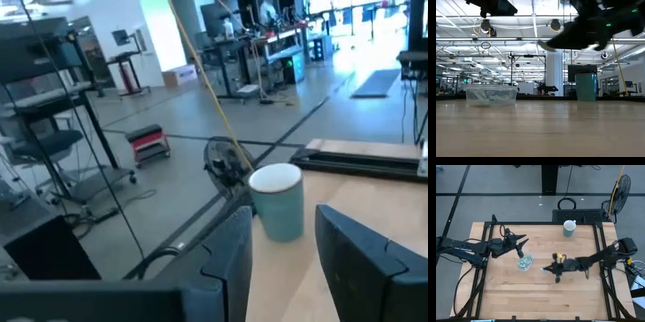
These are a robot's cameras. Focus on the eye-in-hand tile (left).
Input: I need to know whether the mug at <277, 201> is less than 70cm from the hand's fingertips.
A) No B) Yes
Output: B) Yes
